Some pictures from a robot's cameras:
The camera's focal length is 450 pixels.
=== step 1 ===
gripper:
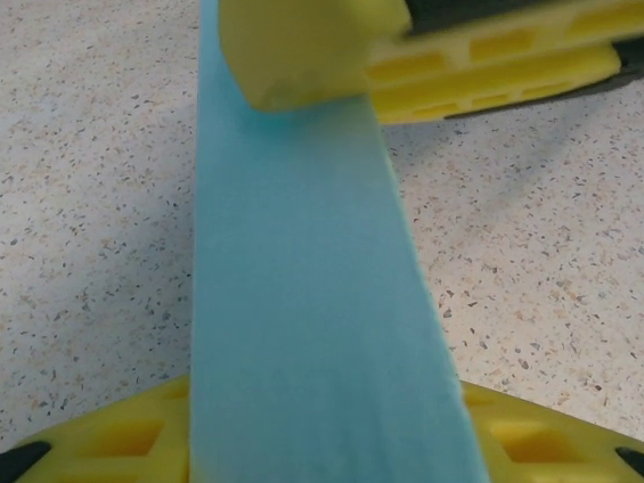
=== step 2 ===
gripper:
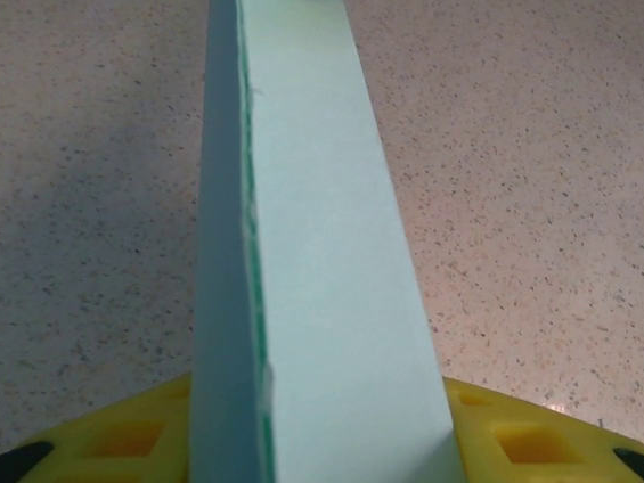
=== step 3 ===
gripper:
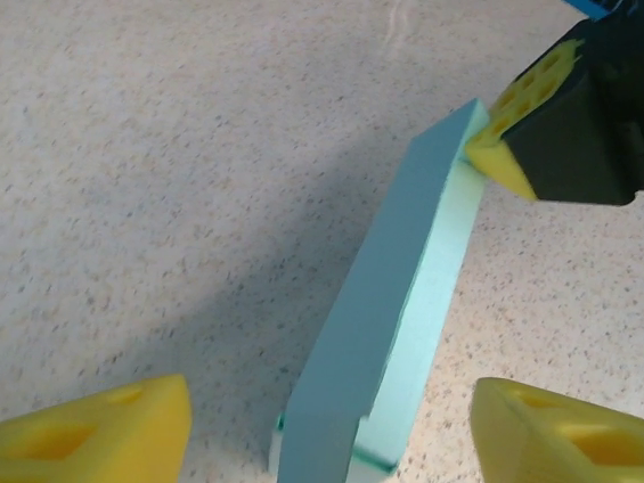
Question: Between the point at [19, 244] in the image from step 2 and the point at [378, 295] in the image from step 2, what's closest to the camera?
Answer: Checking the point at [19, 244] in the image from step 2 against the point at [378, 295] in the image from step 2, the one with less depth is the point at [378, 295] in the image from step 2.

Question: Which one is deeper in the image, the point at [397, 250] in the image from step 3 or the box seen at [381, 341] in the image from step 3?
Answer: Between the box seen at [381, 341] in the image from step 3 and the point at [397, 250] in the image from step 3, the greater distance from the camera belongs to the point at [397, 250] in the image from step 3.

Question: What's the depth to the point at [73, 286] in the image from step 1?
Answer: The z-distance from the camera to the point at [73, 286] in the image from step 1 is 7.8 inches.

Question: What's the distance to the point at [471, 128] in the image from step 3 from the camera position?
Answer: The point at [471, 128] in the image from step 3 is at a depth of 7.9 inches.

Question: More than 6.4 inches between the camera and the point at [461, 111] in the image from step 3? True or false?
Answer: True.

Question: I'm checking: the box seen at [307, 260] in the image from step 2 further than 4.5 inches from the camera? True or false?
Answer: False.

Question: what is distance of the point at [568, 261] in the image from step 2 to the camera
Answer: The scene depth at the point at [568, 261] in the image from step 2 is 10.9 inches.

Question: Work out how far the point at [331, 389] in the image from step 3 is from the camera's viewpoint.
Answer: The point at [331, 389] in the image from step 3 lies at roughly 5.7 inches from the camera.

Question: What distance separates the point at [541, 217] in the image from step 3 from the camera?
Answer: Seen from the camera, the point at [541, 217] in the image from step 3 lies at a depth of 13.7 inches.

